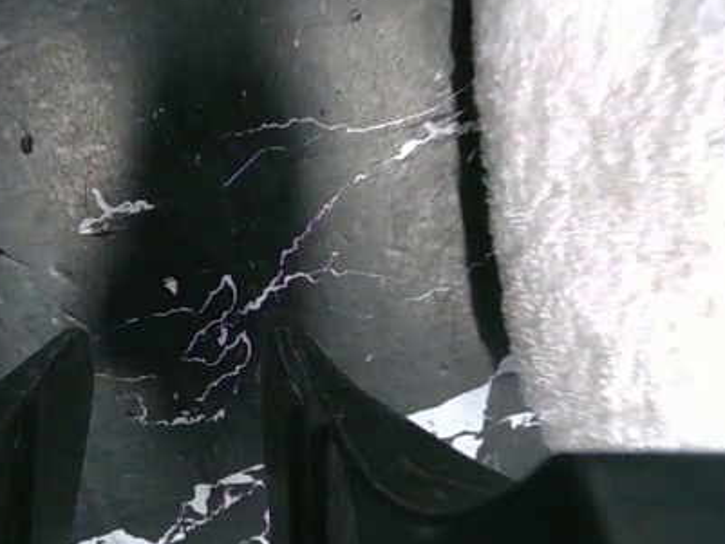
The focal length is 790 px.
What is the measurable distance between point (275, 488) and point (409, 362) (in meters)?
0.057

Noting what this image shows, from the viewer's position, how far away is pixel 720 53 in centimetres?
13.6

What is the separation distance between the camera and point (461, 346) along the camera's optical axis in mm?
172

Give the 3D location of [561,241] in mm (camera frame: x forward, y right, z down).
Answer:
(147, 34, -6)

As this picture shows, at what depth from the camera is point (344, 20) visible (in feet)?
0.484

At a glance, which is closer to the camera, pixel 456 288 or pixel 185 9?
pixel 185 9

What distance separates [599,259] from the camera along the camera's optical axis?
0.482 feet

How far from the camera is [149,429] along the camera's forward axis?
169 millimetres

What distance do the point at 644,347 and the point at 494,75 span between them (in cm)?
5.5

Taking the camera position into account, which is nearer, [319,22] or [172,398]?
[319,22]

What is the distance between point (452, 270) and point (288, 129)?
0.146 ft

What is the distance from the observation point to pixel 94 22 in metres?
0.141

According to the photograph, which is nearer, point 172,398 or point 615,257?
point 615,257

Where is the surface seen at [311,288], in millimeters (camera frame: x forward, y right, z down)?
(164, -11, 3)

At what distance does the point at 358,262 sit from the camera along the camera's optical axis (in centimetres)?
16.3

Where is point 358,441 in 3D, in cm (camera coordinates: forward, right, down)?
(9.0, -0.1, 1.9)

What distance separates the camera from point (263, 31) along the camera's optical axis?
146 millimetres

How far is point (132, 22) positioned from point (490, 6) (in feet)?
0.212

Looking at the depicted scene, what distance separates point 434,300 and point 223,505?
6.7 centimetres

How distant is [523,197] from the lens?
147mm
